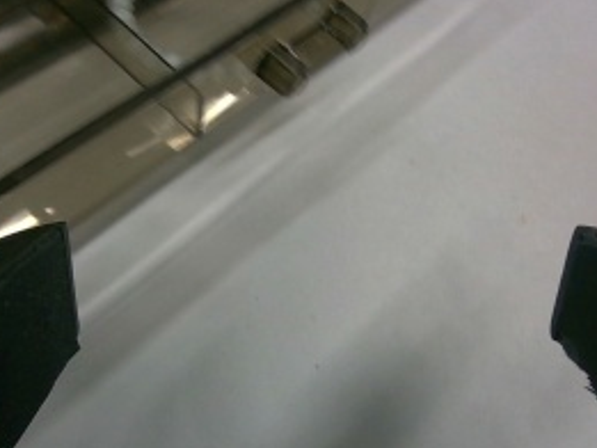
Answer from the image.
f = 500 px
**From the viewpoint of this shot, is the drawer at 44,122 under 0.07 m away? (Y/N)**
N

**Quick one: depth of the spot at pixel 399,30 (metres)? No need to be exact. Digits only.**
0.20

**I'd like to know which is nearer the camera: the spot at pixel 264,428 or the spot at pixel 399,218.**
spot at pixel 264,428

**distance camera the spot at pixel 81,337
[metres] No need to be exact. Digits only.**
0.13

**Give me the depth of the spot at pixel 195,419. [metres] No need to be exact. Digits only.**
0.12

**Work out how far the spot at pixel 280,350 is from the camera's viewpoint. [metres] No need to be exact. Digits only.**
0.13

**how far the drawer at 44,122 from the spot at pixel 399,30
[metres] No need to be exact. Digits only.**
0.14

**camera to the spot at pixel 122,270 distance pls
[metres] No need to be exact. Digits only.**
0.14

